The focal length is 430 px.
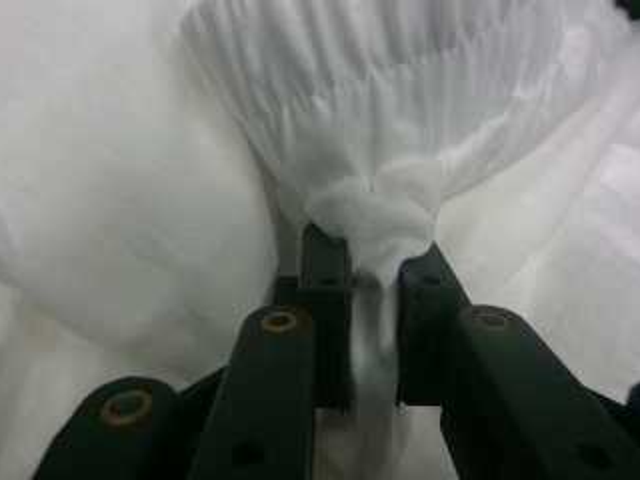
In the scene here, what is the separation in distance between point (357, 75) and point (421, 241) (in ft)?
0.122

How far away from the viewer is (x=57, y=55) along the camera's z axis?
116 mm

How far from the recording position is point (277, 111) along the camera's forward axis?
96 millimetres

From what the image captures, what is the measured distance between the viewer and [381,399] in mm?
82

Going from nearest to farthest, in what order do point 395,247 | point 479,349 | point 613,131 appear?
point 479,349 → point 395,247 → point 613,131

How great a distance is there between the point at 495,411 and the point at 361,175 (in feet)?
0.178

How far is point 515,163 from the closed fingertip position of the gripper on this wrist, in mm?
57

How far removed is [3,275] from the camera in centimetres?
10.1

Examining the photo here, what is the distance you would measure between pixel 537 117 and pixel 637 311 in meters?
0.063

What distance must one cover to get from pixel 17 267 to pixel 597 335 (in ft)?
0.497

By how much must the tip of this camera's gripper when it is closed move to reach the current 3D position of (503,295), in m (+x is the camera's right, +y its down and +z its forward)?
(0.044, 0.010, 0.017)

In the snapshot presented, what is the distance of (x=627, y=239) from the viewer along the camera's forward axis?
139 mm

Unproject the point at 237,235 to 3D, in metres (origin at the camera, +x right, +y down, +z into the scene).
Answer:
(-0.020, -0.001, 0.107)

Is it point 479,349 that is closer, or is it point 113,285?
point 479,349

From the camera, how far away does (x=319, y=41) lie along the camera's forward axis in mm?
90

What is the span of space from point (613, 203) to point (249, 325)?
0.137 metres

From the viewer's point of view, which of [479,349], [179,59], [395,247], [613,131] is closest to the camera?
[479,349]

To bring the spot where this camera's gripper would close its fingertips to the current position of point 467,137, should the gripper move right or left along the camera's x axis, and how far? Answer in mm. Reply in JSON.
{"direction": "right", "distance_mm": 25}

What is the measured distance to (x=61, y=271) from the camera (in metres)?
0.102

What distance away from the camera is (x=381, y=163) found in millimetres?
94

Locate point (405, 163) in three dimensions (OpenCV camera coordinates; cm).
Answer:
(1.9, -1.7, 9.5)

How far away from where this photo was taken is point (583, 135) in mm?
147

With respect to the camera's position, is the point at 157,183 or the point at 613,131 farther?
the point at 613,131

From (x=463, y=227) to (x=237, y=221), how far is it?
66mm

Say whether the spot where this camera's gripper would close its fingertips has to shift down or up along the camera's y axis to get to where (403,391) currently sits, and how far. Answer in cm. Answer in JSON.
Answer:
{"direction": "down", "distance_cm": 2.1}

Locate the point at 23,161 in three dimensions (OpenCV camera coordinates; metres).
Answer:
(-0.073, -0.019, 0.105)

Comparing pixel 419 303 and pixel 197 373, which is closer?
pixel 419 303
